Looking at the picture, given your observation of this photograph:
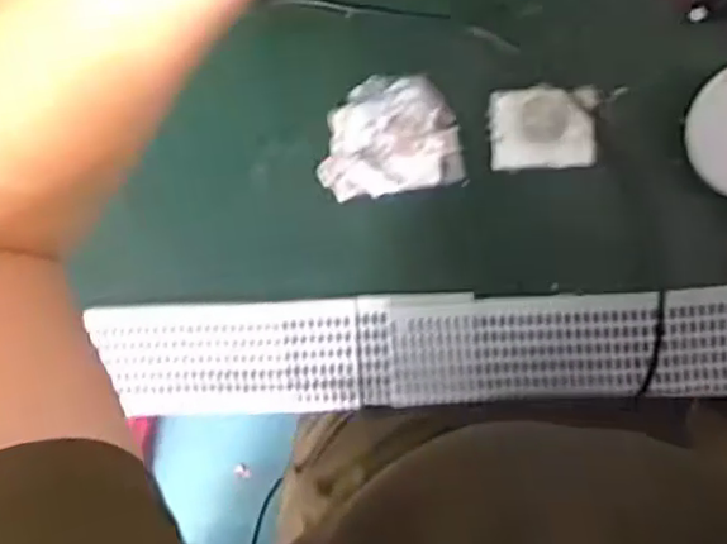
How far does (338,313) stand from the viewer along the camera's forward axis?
408mm

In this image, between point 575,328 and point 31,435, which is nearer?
point 31,435

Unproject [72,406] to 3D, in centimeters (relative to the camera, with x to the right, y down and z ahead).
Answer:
(-8.6, 4.0, 24.0)

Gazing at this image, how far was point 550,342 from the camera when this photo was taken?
39.8 centimetres

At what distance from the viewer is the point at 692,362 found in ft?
1.27

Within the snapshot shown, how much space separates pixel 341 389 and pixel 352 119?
13.3 cm

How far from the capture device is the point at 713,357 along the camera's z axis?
1.275 feet

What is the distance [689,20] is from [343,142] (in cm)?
16.7

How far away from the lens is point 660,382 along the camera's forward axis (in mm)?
389

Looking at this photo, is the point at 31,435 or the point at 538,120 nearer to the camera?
the point at 31,435

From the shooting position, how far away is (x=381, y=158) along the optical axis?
1.297ft

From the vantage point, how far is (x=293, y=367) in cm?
40.7

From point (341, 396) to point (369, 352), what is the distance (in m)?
0.03

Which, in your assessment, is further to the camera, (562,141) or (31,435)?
(562,141)

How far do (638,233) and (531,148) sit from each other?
0.224 ft

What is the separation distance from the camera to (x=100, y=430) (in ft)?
0.78

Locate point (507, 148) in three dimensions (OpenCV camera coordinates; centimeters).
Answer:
(6.9, -5.9, 39.0)

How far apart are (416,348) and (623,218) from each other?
12.0 centimetres

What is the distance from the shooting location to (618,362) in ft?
1.29

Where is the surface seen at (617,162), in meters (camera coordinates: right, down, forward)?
(0.123, -0.053, 0.395)

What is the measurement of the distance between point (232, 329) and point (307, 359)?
0.132 feet
